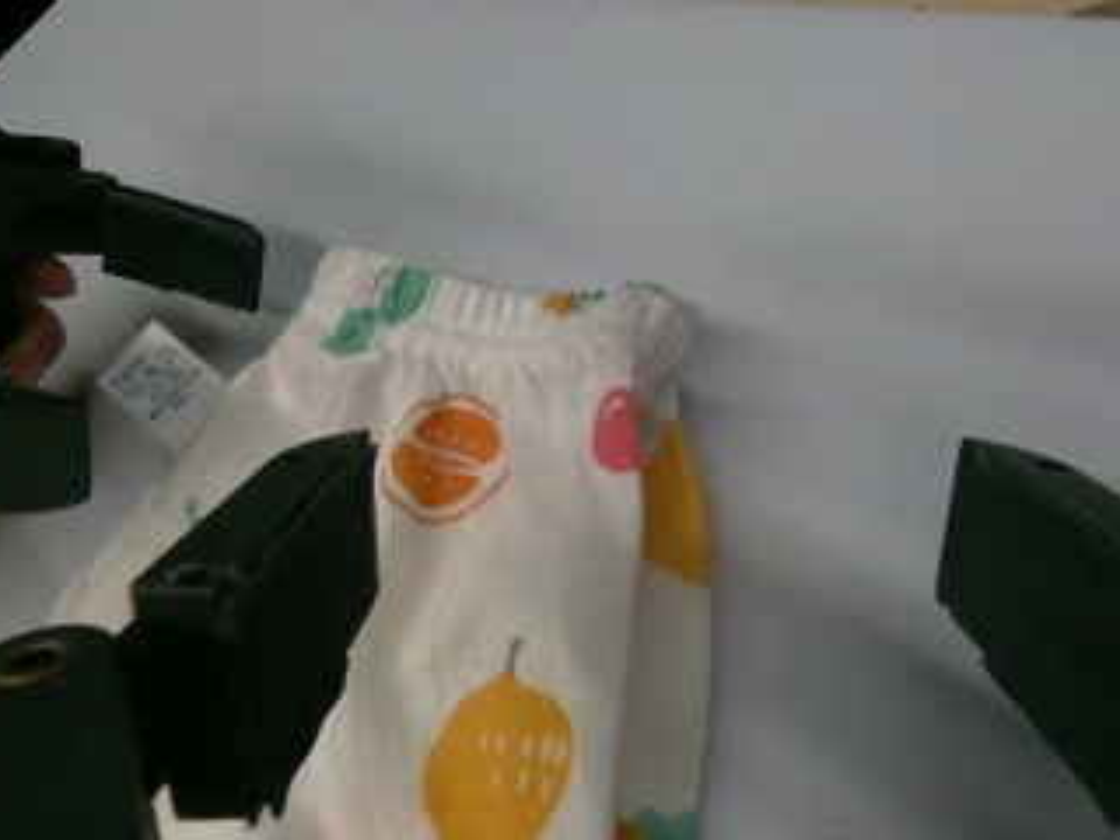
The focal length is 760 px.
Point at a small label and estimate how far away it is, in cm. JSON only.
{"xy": [159, 379], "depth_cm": 19.0}
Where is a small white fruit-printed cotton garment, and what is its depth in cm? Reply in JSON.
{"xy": [516, 726], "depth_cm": 12.5}
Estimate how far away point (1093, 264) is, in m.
0.140
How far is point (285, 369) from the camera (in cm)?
17.2
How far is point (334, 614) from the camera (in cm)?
8.2
